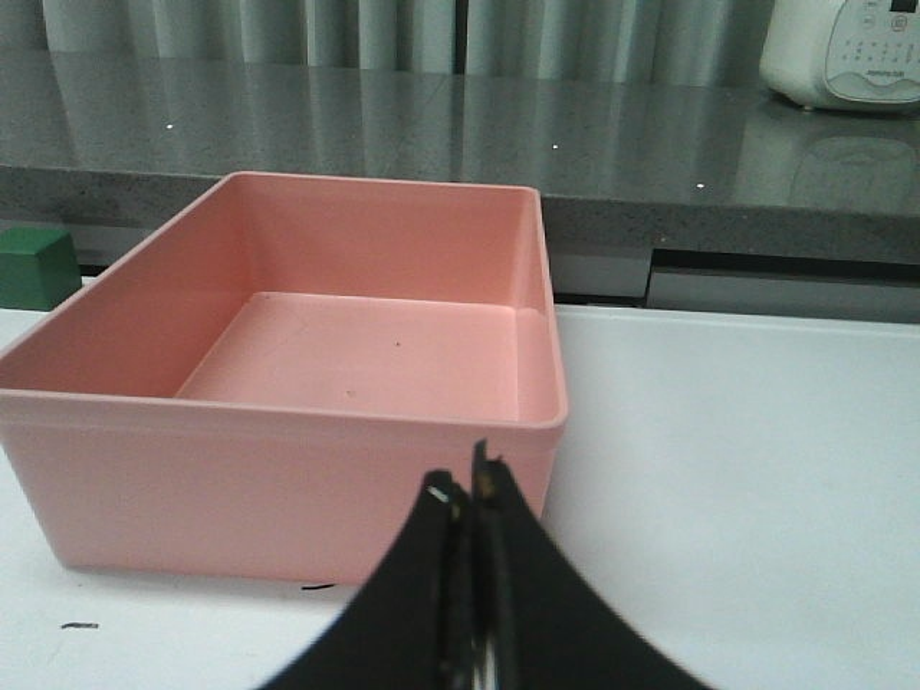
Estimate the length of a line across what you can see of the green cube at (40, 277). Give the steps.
Physical span ≈ 6.5 cm
Endpoints: (40, 229), (40, 309)
Span in the image = 309 − 229 = 80 px
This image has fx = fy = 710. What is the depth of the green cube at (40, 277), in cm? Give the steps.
Distance from the camera = focal length × physical span / span in the image = 710 × 6.5 / 80 = 57.7 cm
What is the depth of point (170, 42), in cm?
114.3
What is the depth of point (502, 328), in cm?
54.9
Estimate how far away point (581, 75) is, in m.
1.151
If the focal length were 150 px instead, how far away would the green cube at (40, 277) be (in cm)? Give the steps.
Distance from the camera = focal length × physical span / span in the image = 150 × 6.5 / 80 = 12.2 cm
